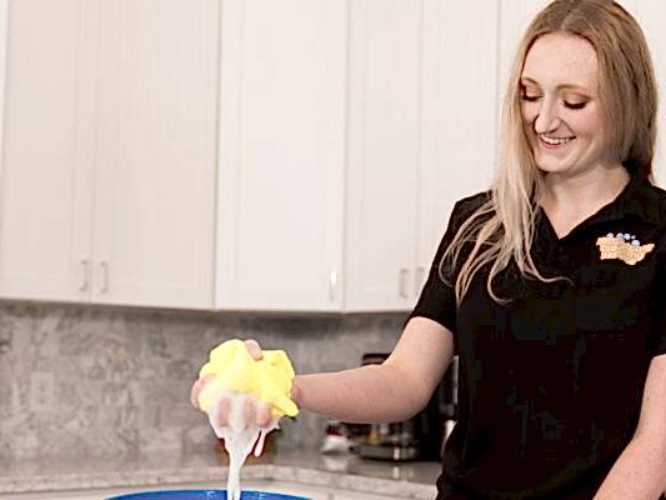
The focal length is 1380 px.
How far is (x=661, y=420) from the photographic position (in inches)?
59.2

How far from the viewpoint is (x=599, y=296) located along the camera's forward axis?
1.63 m

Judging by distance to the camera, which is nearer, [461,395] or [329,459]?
[461,395]

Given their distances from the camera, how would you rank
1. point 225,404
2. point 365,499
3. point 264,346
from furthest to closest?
point 264,346
point 365,499
point 225,404

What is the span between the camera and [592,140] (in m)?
1.64

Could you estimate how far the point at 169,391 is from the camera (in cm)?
402

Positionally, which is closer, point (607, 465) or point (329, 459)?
point (607, 465)

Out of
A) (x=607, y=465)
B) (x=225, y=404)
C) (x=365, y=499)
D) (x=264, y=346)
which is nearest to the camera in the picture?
(x=225, y=404)

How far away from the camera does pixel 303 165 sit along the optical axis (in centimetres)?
377

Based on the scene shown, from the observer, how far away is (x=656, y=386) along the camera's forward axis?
1556 millimetres

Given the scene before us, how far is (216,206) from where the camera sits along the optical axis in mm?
3708

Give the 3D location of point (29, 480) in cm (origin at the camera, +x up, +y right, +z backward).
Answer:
(-52, -69, -314)

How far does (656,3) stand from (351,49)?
1.04 m

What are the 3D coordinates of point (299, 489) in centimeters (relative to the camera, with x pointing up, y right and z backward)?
(-60, -8, -348)

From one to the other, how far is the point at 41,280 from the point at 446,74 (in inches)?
44.9

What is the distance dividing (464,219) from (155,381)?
2.33m

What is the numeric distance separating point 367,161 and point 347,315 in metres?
0.65

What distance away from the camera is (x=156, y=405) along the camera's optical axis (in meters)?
3.98

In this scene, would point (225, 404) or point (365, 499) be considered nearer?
point (225, 404)

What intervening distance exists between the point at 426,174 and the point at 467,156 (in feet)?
0.51

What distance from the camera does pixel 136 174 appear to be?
11.7 feet

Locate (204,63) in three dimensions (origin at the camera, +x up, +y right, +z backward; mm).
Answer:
(502, -346, -3721)

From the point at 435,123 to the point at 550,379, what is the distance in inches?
77.9
